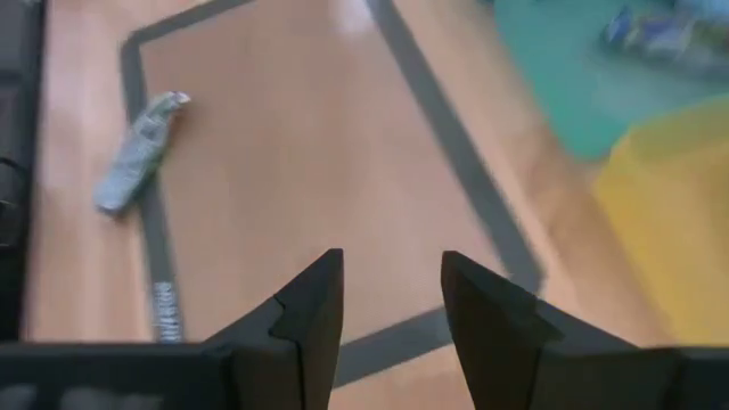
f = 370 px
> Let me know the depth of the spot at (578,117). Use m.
0.301 meters
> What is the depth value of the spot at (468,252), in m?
0.279 meters
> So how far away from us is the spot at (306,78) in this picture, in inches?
14.4 inches
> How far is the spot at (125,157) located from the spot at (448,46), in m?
0.312 meters
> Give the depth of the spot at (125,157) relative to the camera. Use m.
0.320 meters
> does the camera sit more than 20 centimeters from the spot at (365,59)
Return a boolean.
true
